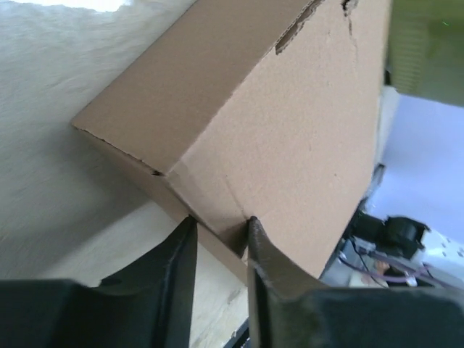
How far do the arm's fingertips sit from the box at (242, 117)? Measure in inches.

2.5 inches

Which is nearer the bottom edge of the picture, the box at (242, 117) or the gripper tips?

the gripper tips

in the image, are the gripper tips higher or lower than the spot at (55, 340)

higher

